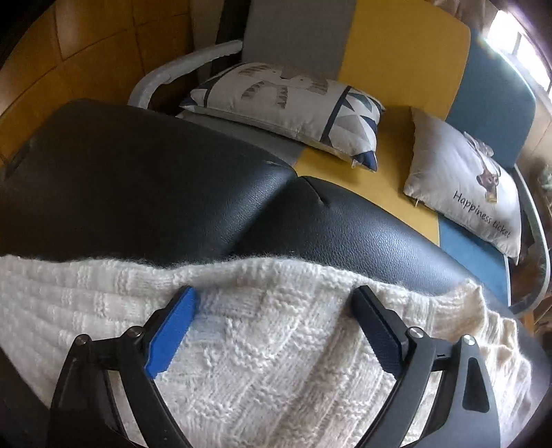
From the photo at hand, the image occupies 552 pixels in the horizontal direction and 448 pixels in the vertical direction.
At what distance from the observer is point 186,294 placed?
0.10 meters

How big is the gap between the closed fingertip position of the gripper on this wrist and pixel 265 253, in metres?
0.03

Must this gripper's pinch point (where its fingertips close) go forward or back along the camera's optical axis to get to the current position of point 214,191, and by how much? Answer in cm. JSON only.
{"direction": "forward", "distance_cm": 3.8}

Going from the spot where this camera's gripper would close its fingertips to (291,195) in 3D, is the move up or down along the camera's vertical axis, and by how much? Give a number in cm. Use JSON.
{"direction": "up", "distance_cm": 6.7}

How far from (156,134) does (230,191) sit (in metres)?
0.14

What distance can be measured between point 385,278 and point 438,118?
651 millimetres

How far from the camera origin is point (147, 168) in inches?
7.05

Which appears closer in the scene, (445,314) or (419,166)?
(445,314)

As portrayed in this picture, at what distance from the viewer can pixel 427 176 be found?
403mm

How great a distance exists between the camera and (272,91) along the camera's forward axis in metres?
0.44

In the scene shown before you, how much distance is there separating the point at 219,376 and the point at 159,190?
0.15 metres

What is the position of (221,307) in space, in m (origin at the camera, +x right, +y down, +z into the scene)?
(-0.027, 0.042, 0.110)

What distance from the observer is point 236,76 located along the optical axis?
472 mm

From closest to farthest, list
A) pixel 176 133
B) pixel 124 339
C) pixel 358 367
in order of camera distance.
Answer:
1. pixel 124 339
2. pixel 358 367
3. pixel 176 133

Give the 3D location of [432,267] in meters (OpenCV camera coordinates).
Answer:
(0.133, 0.030, 0.137)

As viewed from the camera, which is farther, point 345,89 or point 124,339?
point 345,89

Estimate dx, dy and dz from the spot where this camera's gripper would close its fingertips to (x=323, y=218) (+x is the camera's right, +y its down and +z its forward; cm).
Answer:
(3.9, -4.6, 3.2)

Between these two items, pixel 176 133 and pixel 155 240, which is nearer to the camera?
pixel 155 240

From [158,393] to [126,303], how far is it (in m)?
0.08

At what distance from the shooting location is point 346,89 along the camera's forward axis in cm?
46.5

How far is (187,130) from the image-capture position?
0.21m

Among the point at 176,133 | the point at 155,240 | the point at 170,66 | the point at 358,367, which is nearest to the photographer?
the point at 358,367

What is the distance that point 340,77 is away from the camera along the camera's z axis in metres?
0.54

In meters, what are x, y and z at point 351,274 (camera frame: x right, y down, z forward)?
(0.047, 0.025, 0.117)

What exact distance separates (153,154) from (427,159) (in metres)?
0.57

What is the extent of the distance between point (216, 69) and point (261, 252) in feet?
2.38

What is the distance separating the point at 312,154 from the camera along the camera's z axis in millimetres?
476
